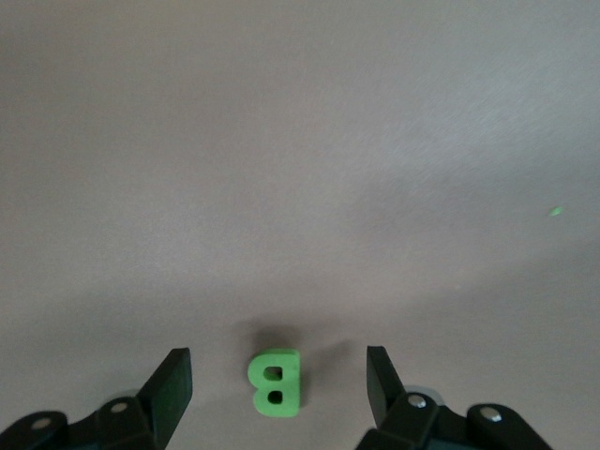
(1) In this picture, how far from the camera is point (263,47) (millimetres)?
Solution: 186
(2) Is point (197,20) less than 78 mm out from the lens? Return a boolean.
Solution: false
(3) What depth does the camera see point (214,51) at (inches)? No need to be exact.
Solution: 7
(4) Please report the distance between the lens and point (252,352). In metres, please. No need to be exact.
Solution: 0.19
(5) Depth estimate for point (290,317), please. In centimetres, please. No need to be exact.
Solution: 18
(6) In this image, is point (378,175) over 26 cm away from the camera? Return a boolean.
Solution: false
